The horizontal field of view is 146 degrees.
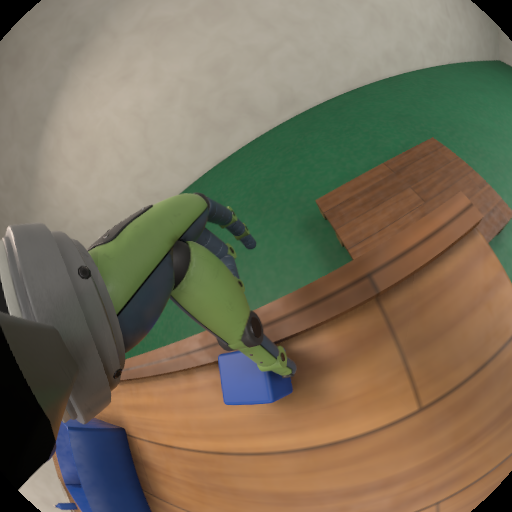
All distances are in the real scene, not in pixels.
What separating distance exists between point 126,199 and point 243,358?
3003 mm

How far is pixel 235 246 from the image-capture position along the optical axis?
5.209ft

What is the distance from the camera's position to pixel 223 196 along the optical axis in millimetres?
1982

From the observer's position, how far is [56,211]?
1.97 metres

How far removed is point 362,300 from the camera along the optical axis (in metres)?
0.16

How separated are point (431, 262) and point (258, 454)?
26.9 centimetres

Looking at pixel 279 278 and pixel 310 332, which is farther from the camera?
pixel 279 278

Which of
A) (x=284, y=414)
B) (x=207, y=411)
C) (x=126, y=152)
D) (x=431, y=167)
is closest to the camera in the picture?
(x=284, y=414)

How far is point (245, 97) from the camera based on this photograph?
69.91 inches

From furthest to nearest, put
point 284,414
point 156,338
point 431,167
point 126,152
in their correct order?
point 126,152 > point 156,338 > point 431,167 > point 284,414

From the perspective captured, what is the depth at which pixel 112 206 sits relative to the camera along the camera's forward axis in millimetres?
2363

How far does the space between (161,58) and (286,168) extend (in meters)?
1.79

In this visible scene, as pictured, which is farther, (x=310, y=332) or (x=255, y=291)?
(x=255, y=291)

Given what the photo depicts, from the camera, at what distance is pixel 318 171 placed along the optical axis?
1.49 metres

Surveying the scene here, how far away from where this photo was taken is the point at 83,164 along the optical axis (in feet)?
5.62

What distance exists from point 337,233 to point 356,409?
99.6cm

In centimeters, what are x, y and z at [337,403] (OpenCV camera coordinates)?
(7.4, 13.5, 13.9)

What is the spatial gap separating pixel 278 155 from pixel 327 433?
2081 millimetres

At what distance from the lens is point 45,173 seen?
4.869 feet

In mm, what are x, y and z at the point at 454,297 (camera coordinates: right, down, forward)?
(185, 39, 120)

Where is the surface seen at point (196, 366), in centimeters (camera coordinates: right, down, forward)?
(-7.4, 13.7, 21.7)

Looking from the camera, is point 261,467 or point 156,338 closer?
point 261,467

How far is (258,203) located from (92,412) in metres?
1.71
